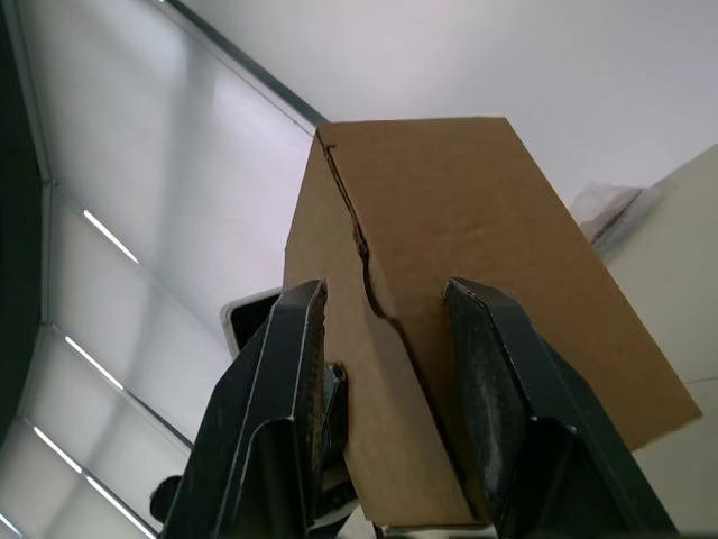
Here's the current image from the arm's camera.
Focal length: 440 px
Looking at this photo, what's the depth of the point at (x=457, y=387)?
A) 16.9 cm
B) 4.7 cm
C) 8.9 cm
C
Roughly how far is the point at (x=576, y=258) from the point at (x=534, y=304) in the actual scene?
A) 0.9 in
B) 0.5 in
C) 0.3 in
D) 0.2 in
A
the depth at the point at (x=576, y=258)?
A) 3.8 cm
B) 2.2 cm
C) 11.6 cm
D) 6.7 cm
C
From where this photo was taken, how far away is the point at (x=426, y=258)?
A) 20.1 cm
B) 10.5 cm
B
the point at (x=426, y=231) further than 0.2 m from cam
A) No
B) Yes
A
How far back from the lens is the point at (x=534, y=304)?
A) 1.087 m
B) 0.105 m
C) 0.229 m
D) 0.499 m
B
